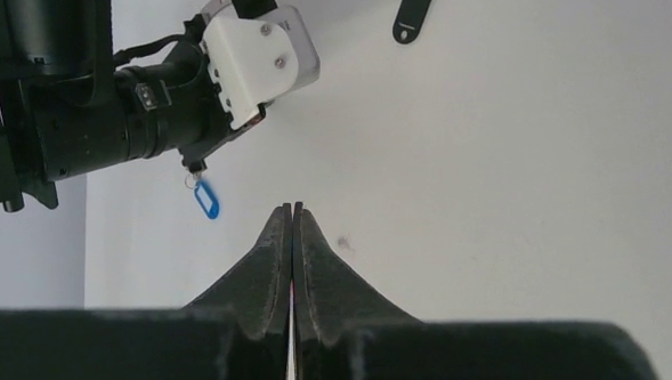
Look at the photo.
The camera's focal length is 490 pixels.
As the crow flies, the blue-headed key near x=205, y=197 to the spot at pixel x=440, y=294 is 274 millimeters.
As the crow flies, the spot at pixel x=448, y=286 to the black-headed key near x=412, y=3 is 185 millimeters.
As the crow flies, the spot at pixel x=409, y=154 to the spot at pixel x=583, y=100 is 109 millimeters.
As the crow flies, the spot at pixel x=326, y=13 to the spot at pixel x=226, y=179 is 188 millimeters.
The blue-headed key near x=205, y=197 lies at roughly 496 millimeters from the camera.
Of the spot at pixel x=326, y=13 and the black-headed key near x=412, y=3, the shallower in depth is the black-headed key near x=412, y=3.
In this image, the depth of the spot at pixel x=348, y=237 is roughly 366 millimeters.
